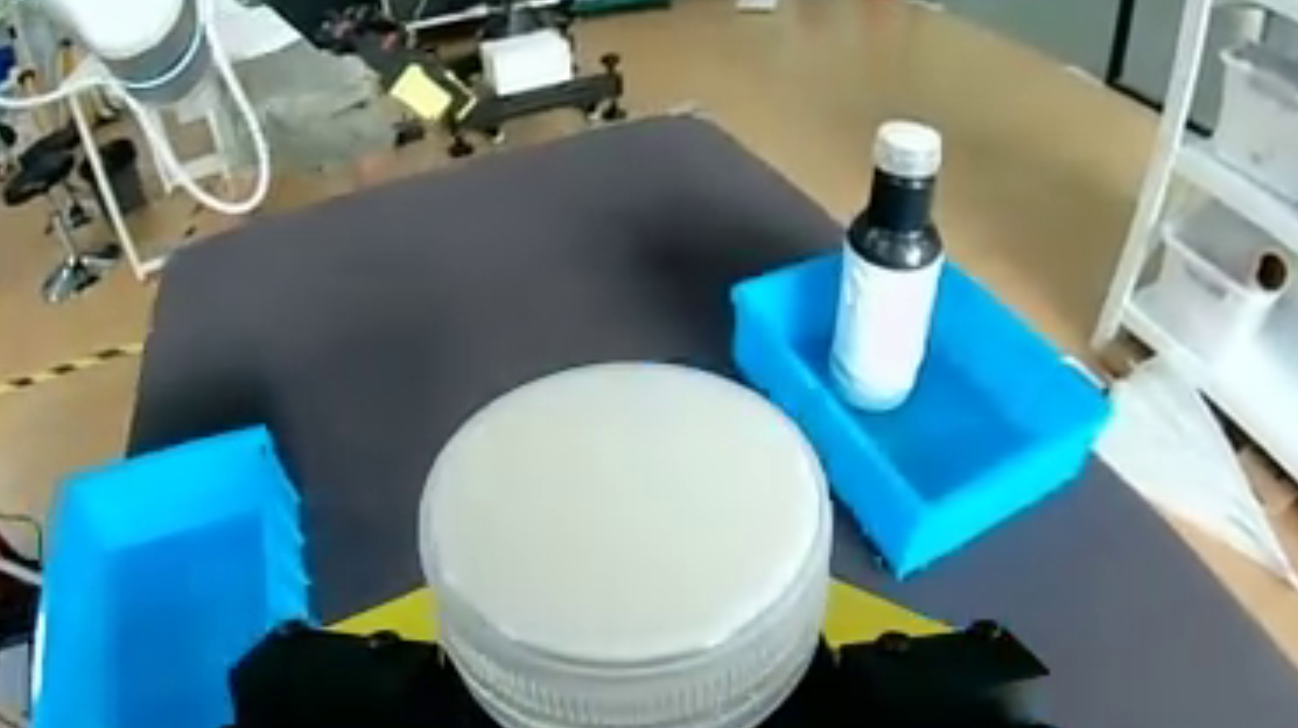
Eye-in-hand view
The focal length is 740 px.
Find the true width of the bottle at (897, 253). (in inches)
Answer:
Approx. 2.4 inches.
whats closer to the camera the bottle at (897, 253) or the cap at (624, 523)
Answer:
The cap.
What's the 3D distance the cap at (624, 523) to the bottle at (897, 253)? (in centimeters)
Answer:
Approx. 38.8 centimeters.
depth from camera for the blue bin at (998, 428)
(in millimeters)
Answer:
Approx. 487 millimeters.
